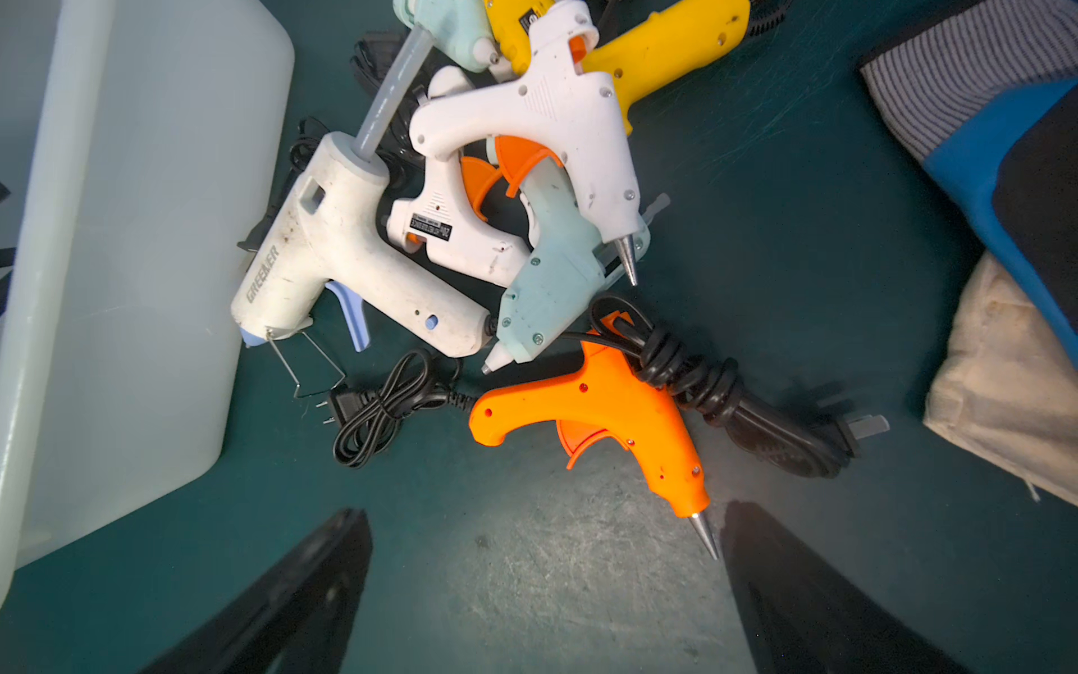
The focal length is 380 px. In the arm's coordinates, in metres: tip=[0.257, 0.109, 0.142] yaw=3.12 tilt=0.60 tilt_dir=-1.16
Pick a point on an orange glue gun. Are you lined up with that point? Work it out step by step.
Orange glue gun: pixel (601, 409)
Spot straight below the gripper: (600, 434)
Gap right in the picture ≈ 0.001 m
Gap up in the picture ≈ 0.014 m
Picture right, in the arm's axes = (cos(yaw), sin(yaw)) = (cos(3.12), sin(3.12)) = (-1.000, 0.022)
Picture up, in the arm's axes = (-sin(yaw), cos(yaw)) = (-0.022, -1.000)
Move = gap right × picture right + gap up × picture up = 0.001 × (-1.000, 0.022) + 0.014 × (-0.022, -1.000) = (-0.001, -0.014) m
New position = tip + move = (0.257, 0.109) + (-0.001, -0.014) = (0.256, 0.095) m
Distance to move = √((-0.001)² + (-0.014)²) = 0.014 m
Lined up (within 0.02 m)? 0.014 < 0.02, so yes
